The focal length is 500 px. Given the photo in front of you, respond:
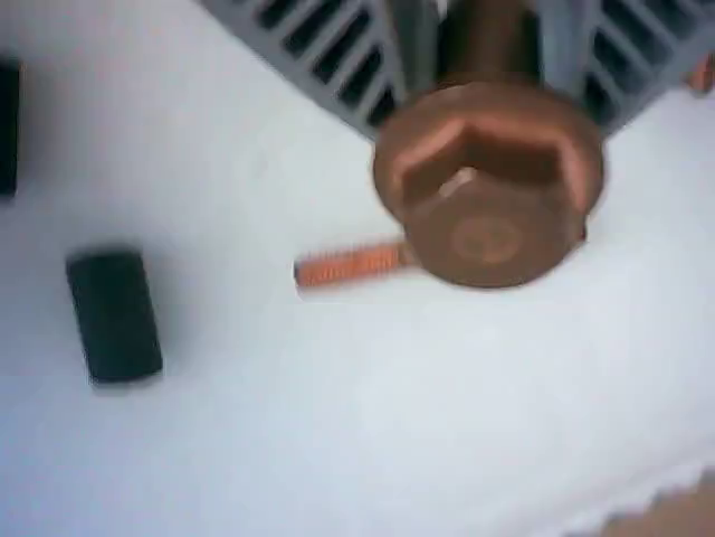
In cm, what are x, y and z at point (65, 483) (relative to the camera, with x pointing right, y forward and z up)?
(-17.5, 30.3, -12.8)

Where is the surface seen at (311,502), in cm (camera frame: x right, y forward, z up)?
(-2.5, 27.7, -12.7)

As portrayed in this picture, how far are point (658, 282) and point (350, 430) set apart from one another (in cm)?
19.2

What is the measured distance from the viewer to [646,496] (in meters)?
0.252

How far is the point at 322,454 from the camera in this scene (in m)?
0.285

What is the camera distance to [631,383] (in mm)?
270

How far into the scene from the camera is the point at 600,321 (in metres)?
0.283

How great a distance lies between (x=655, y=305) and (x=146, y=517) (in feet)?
1.017

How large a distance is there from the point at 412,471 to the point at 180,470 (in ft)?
0.442

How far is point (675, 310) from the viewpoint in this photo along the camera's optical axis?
0.911 ft

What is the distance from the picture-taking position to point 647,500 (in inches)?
9.87

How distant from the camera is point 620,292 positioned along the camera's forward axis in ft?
0.939

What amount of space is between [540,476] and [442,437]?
0.052m

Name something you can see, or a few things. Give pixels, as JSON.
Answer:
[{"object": "copper bolt", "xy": [485, 184]}]

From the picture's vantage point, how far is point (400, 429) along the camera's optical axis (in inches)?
11.10
